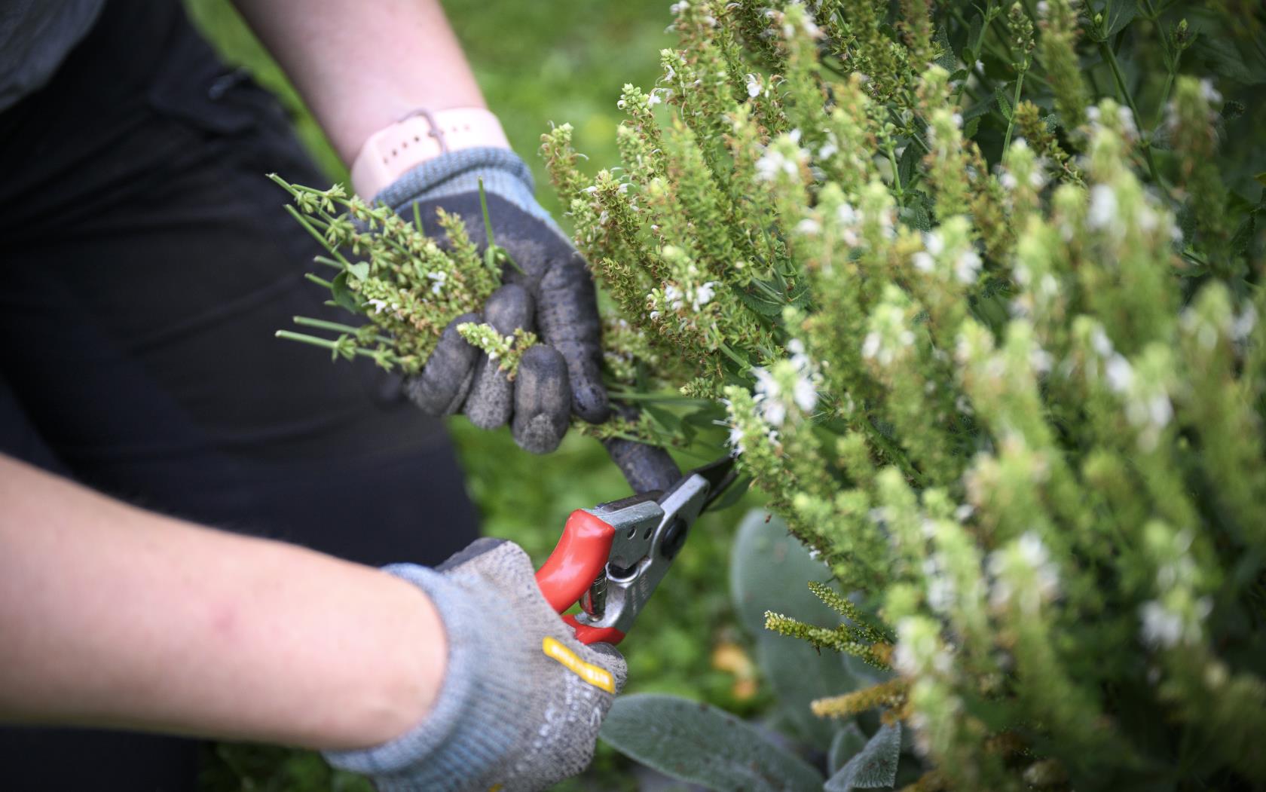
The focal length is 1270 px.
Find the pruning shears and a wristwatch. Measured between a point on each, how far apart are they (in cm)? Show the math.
Pruning shears: at (625, 551), depth ≈ 49.5 cm
Wristwatch: at (422, 145), depth ≈ 61.6 cm
Difference in the image plane ≈ 20.8 cm
Depth difference = 61.6 - 49.5 = 12.1 cm
Total distance = sqrt(difference in the image plane^2 + depth difference^2) = sqrt(20.8^2 + 12.1^2) = 24.1 cm
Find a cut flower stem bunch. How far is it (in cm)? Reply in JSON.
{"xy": [399, 282], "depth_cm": 50.1}
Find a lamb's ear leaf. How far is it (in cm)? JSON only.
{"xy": [787, 594], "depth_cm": 67.0}
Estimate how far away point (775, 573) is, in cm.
68.3
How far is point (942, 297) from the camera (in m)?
0.360
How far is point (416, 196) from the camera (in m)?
0.599
